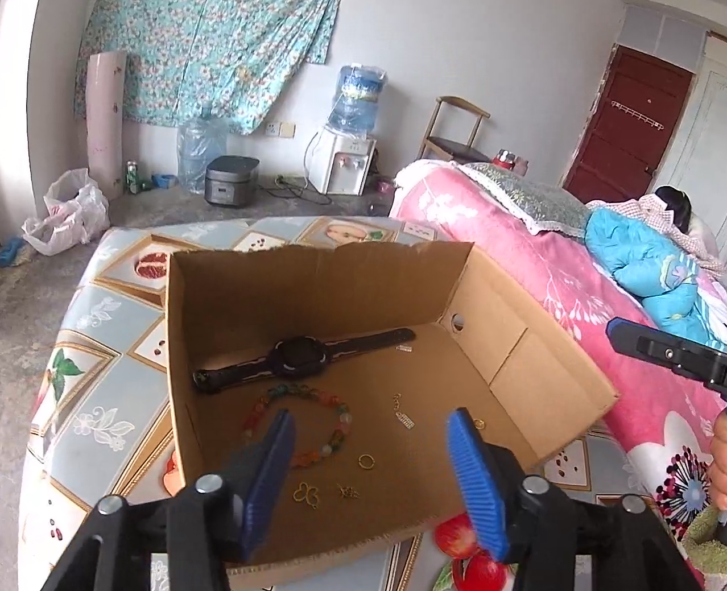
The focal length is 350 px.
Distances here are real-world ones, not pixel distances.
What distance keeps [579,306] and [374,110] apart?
1563 millimetres

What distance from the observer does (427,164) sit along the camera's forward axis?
83.6 cm

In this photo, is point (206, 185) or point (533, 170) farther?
point (533, 170)

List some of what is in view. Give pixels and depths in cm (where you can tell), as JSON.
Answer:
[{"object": "pink-covered bed", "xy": [566, 292], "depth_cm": 50.1}, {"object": "coloured bead bracelet", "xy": [336, 439]}, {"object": "fruit-patterned tablecloth", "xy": [100, 405], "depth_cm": 21.8}, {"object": "gold ring", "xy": [366, 461]}, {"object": "black watch", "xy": [299, 357], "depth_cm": 29.3}, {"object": "open cardboard box", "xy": [310, 292], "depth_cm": 29.7}]

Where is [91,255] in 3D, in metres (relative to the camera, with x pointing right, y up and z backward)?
(-1.016, 0.182, -1.015)

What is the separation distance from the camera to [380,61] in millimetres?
1636

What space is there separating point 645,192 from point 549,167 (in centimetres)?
84.5

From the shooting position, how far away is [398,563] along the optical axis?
0.186 metres

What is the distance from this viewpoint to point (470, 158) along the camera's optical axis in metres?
1.863

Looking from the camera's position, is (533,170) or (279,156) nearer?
(279,156)

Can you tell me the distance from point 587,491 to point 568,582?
31.3 centimetres

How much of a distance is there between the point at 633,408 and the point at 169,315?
50.8 centimetres

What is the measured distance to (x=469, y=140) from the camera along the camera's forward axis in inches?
83.22

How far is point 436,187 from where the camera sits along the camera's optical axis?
76.5cm

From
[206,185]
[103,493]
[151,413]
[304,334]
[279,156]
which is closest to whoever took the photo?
[103,493]

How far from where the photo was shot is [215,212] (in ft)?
4.704

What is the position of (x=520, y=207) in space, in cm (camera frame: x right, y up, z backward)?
(35.3, 20.8, -72.4)

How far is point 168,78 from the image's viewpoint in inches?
50.99
